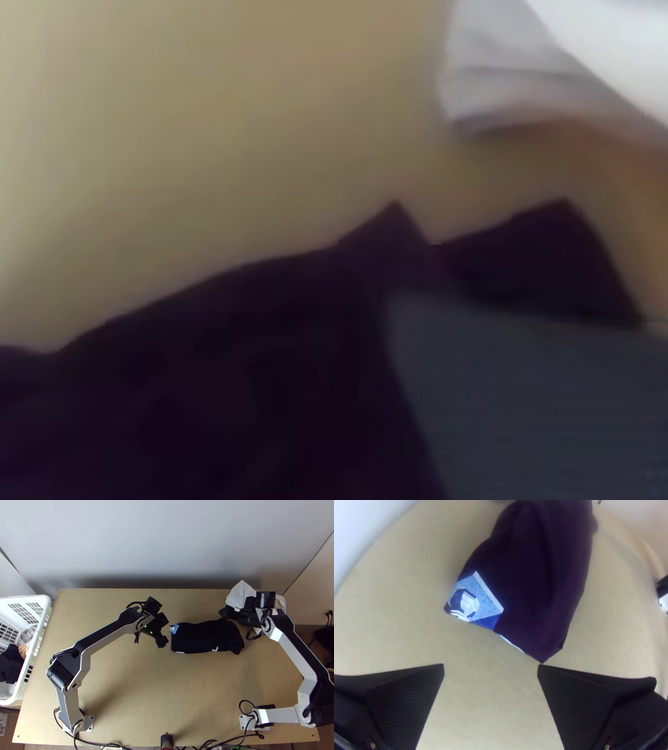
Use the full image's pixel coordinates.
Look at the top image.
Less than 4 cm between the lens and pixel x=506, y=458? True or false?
false

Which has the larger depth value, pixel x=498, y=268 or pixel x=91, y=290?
pixel x=91, y=290

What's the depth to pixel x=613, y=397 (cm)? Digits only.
6.5

